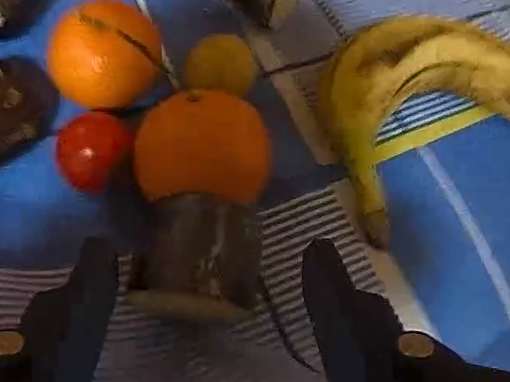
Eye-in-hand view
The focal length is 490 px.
### If you cut the photo vertically between the small red fruit near [94, 142] and the banana, would the banana be on the left-hand piece? Return JSON.
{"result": "no"}

### If you trim the photo inward from its left edge, which gets cut off first, the banana or the small red fruit near [94, 142]? Return JSON.
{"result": "the small red fruit"}

### Looking from the bottom of the picture upward, is the banana seen later than the small red fruit near [94, 142]? Return JSON.
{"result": "yes"}

